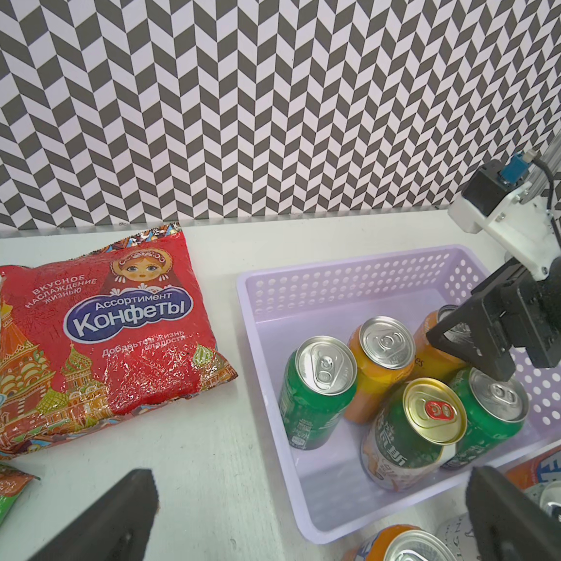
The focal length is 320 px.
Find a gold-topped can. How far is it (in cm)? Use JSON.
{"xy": [421, 422], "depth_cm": 27.1}
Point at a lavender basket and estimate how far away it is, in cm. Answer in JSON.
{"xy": [301, 302], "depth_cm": 45.0}
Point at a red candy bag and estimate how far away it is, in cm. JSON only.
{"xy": [107, 341], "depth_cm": 33.1}
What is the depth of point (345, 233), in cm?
60.2
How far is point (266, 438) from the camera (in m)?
0.35
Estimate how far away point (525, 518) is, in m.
0.07
